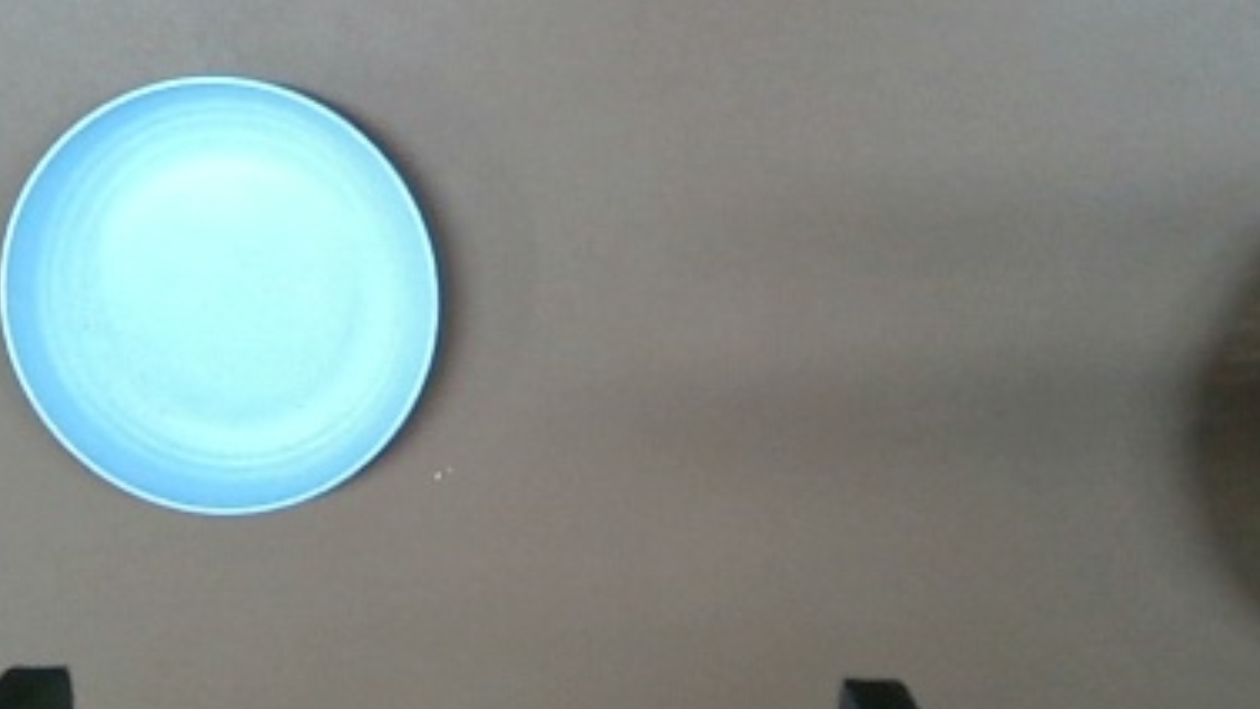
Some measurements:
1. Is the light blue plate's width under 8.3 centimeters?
No.
